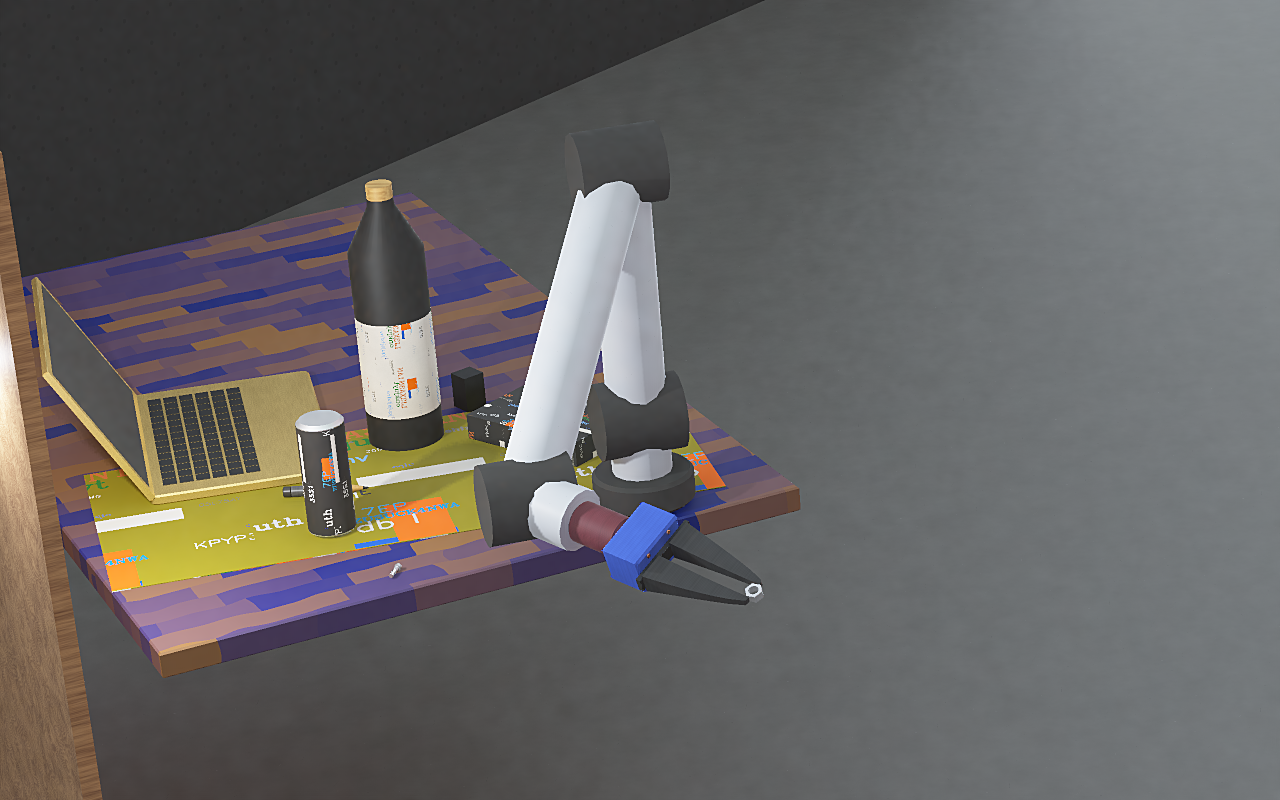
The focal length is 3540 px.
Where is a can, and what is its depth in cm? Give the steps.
Location: (325, 473)
Endpoints: (318, 410), (333, 537)
Size in the image = √((333 − 318)² + (537 − 410)²) = 128 px
True size ≈ 14.2 cm
Depth = focal length × true size / size in the image = 3540 × 14.2 / 128 = 392.7 cm
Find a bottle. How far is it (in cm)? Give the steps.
Location: (394, 327)
Endpoints: (377, 180), (408, 450)
Size in the image = √((408 − 377)² + (450 − 180)²) = 272 px
True size ≈ 31.9 cm
Depth = focal length × true size / size in the image = 3540 × 31.9 / 272 = 415.2 cm
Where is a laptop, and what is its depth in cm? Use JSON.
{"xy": [177, 423], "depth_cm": 417.3}
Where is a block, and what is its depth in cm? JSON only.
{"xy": [468, 389], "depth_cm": 416.1}
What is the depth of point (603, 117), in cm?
738.9
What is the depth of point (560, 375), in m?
3.64
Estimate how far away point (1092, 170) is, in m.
6.85
